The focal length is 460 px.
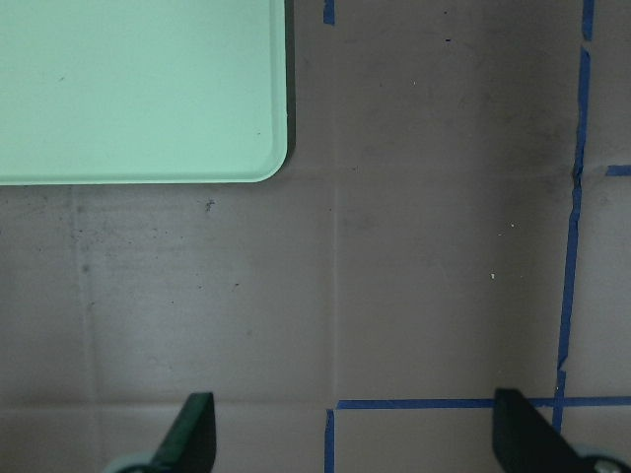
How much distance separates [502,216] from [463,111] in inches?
4.18

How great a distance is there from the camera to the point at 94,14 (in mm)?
405

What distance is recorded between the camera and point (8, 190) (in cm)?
43.1

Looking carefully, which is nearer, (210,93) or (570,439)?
(210,93)

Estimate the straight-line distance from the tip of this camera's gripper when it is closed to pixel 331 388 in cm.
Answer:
32.2

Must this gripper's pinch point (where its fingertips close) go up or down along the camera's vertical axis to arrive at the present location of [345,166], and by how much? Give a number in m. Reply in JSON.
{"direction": "up", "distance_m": 0.126}

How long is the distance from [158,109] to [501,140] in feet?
1.049

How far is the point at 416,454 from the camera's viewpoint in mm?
480

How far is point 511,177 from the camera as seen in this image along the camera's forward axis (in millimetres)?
434

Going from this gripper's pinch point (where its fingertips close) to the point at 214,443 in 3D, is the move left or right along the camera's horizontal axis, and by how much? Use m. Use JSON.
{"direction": "left", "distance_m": 0.045}

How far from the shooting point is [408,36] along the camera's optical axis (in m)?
0.413

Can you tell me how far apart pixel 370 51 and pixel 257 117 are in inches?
4.66

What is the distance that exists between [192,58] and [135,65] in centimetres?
5.2

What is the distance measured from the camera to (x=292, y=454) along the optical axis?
0.479 metres

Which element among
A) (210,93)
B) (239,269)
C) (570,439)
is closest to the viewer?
(210,93)

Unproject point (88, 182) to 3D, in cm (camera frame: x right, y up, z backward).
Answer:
(-21.5, 5.2, -43.0)

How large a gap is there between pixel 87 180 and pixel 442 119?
337mm

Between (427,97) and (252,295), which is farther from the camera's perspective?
(252,295)

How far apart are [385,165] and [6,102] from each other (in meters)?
0.353

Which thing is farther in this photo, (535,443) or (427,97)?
(427,97)

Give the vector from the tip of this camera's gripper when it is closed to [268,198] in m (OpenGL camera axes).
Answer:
(-0.058, 0.095, -0.275)

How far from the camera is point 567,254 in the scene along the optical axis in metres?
0.446

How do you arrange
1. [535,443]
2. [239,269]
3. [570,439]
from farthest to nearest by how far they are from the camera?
[570,439], [239,269], [535,443]

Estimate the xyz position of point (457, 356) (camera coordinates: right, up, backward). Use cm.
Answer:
(14.3, -12.0, -46.2)

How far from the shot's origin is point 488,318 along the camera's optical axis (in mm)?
456

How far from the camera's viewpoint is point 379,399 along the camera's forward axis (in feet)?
1.541

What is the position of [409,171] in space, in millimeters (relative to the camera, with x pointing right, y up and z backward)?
(88, 63, -433)
